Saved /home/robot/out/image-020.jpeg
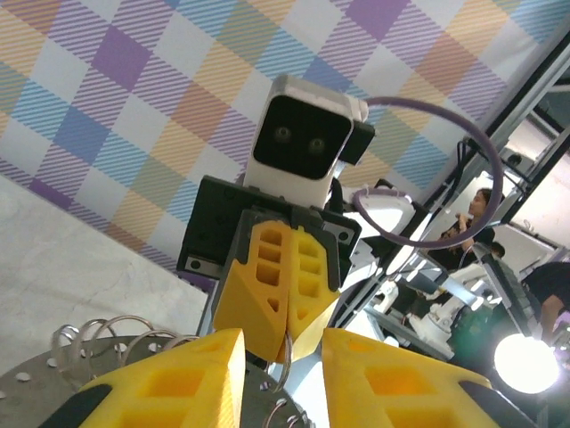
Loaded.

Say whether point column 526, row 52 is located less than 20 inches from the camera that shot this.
no

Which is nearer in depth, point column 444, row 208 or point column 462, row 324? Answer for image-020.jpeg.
point column 444, row 208

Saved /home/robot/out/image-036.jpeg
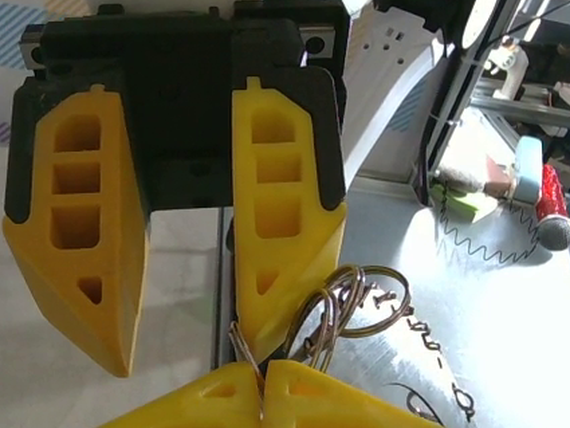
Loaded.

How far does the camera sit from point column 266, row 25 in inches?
5.7 inches

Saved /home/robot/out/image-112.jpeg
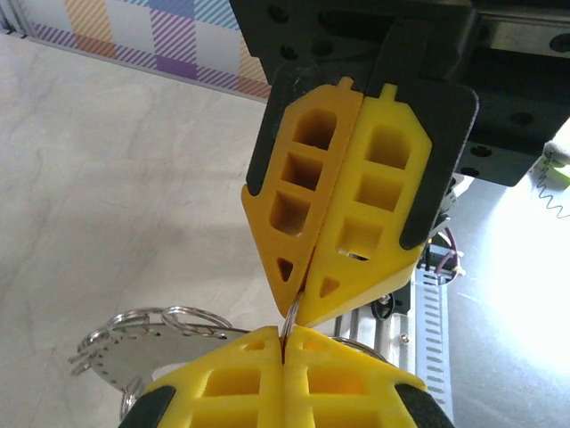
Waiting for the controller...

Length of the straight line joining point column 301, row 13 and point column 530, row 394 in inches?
18.9 inches

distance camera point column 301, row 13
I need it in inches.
3.9 inches

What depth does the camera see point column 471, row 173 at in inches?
5.2 inches

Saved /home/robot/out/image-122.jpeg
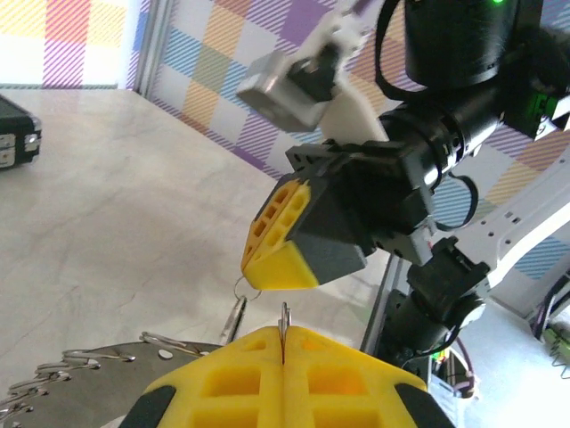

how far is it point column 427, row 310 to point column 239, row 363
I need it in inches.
15.9 inches

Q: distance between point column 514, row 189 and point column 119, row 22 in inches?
34.8 inches

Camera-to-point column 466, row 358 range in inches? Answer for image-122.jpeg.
19.4 inches

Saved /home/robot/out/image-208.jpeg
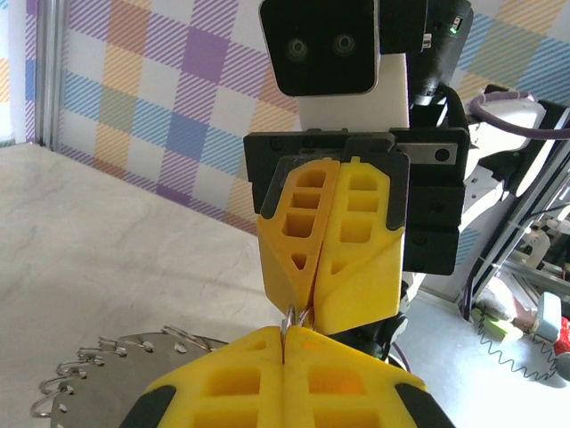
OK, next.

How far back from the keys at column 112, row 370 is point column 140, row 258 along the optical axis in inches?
16.4 inches

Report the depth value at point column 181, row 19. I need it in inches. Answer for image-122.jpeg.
32.5 inches

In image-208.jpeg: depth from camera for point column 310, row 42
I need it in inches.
5.1 inches

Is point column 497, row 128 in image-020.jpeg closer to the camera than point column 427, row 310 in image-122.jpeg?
no

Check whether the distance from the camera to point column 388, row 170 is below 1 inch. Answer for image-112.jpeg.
no

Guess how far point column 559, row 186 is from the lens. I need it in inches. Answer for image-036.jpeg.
34.5 inches

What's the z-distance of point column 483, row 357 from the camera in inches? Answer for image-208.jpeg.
24.1 inches

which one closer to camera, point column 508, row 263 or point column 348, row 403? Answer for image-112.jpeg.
point column 348, row 403

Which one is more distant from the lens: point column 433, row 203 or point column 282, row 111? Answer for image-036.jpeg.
point column 433, row 203

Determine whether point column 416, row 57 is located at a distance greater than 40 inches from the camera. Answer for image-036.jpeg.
no

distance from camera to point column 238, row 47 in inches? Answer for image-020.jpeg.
26.3 inches

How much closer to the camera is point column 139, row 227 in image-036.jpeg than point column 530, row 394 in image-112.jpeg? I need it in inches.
9.6 inches

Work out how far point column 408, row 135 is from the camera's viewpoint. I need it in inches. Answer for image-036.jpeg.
31.3 inches

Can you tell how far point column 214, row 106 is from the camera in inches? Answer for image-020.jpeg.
27.6 inches

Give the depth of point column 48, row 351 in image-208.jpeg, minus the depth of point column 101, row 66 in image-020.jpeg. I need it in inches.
-11.9 inches

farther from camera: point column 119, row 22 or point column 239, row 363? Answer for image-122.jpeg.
point column 119, row 22

